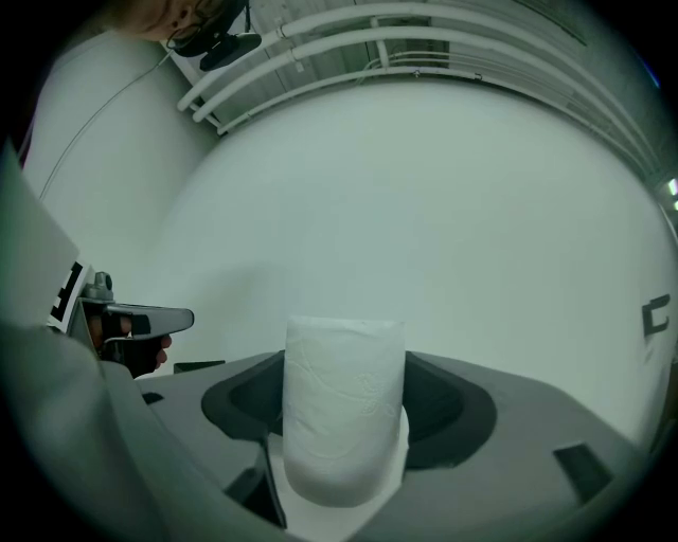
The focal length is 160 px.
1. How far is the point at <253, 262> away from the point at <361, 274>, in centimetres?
22.8 centimetres
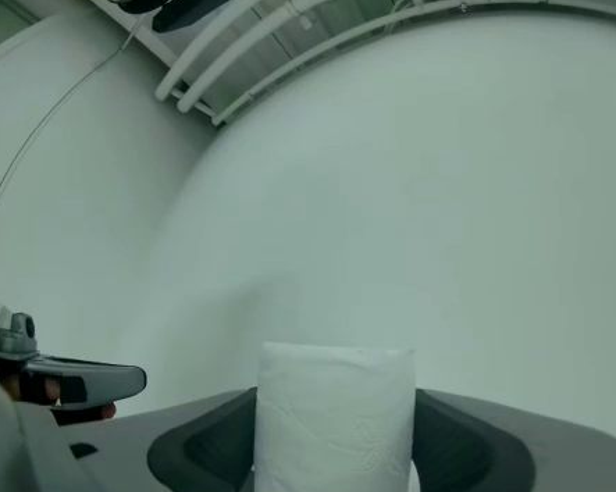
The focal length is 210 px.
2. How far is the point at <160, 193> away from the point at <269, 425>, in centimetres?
147.1 centimetres
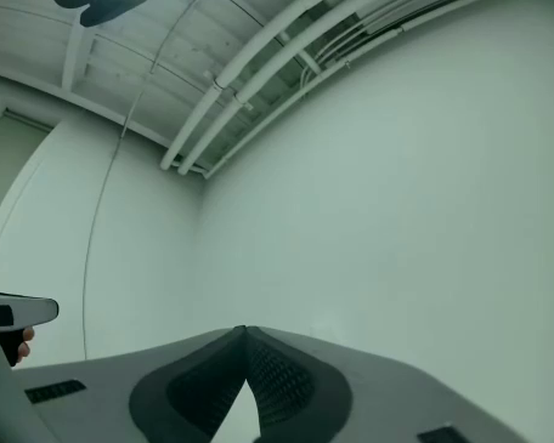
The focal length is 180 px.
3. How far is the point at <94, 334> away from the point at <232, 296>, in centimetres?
99.6 centimetres
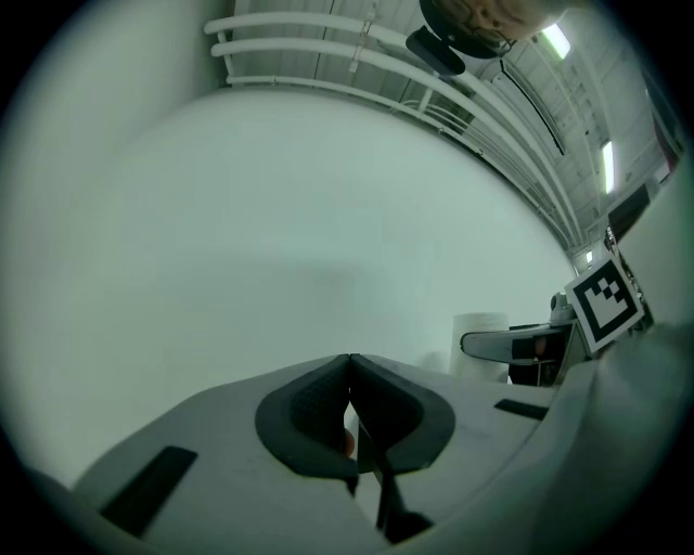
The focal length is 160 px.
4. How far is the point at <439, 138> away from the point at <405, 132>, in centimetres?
48.7 centimetres
